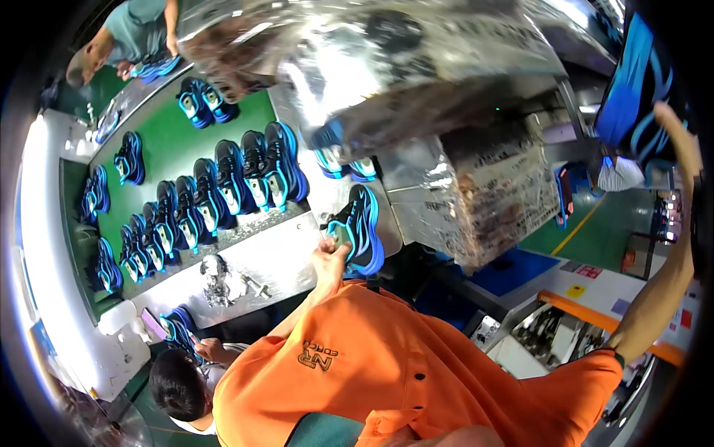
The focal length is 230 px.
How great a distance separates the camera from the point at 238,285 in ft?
2.278

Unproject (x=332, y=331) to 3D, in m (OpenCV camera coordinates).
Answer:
(-0.033, 0.133, 0.271)

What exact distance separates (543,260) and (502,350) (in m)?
0.646

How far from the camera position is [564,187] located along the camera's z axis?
3.872ft

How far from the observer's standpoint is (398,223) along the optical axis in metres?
0.771

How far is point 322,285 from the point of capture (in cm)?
46.2

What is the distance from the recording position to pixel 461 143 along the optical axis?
331 millimetres

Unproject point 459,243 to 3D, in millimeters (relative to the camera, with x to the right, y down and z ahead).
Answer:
(189, 30, 399)

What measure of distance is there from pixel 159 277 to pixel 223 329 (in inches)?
14.54

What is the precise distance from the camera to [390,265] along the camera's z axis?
1623mm

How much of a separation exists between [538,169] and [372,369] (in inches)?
19.33

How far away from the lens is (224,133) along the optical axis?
68.5 cm

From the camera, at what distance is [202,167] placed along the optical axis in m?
0.629

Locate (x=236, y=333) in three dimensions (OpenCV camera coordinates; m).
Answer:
(-0.540, 0.467, 0.833)

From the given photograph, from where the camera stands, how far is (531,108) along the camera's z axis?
1.152 ft
